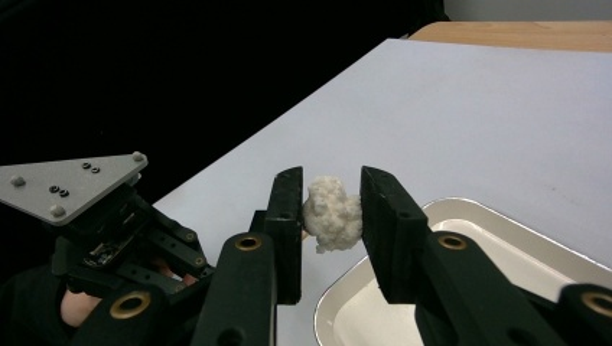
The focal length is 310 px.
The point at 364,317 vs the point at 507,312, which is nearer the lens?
the point at 507,312
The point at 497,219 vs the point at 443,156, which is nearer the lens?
the point at 497,219
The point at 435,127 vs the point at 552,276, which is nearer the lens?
the point at 552,276
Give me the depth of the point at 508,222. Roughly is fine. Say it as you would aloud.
eight inches
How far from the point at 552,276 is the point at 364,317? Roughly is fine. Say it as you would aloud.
five inches
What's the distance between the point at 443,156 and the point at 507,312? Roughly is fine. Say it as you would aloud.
eleven inches
